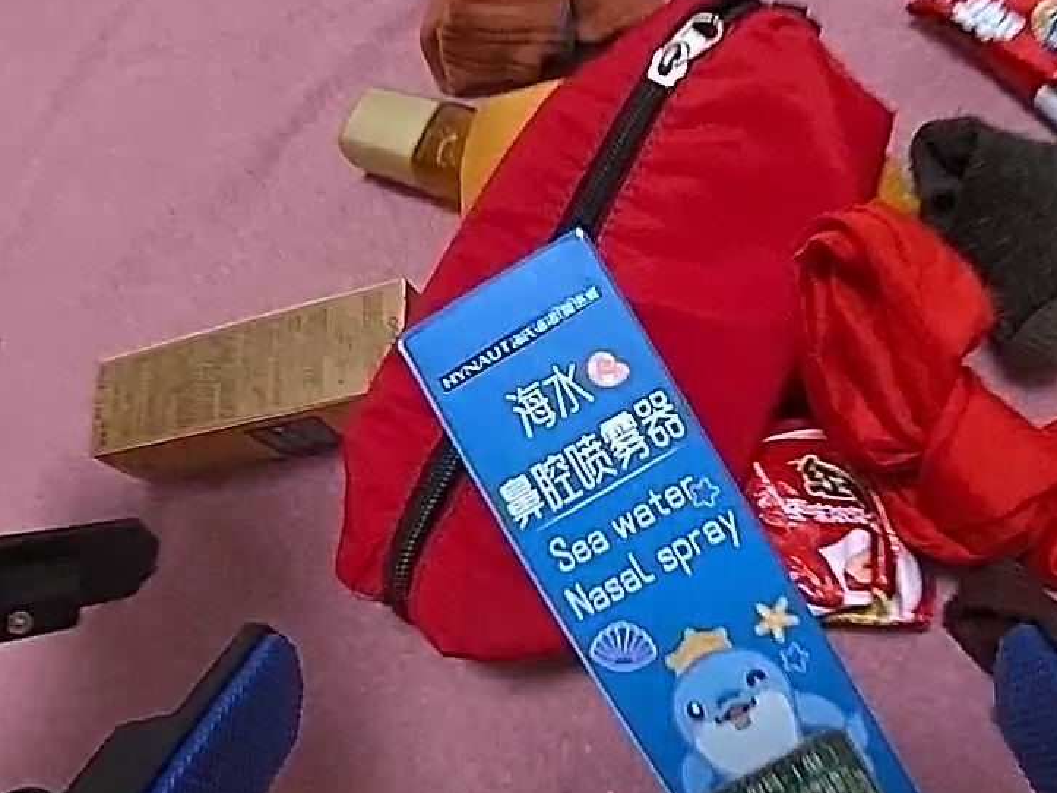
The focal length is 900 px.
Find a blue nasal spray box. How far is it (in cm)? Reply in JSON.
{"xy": [680, 599], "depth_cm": 17.8}
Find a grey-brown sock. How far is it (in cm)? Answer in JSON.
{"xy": [1037, 237], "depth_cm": 21.9}
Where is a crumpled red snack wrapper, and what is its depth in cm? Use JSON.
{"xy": [834, 527], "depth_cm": 22.3}
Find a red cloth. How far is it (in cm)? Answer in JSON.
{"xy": [927, 373], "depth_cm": 19.9}
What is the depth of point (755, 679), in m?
0.18
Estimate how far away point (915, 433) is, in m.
0.21
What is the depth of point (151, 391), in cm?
26.7
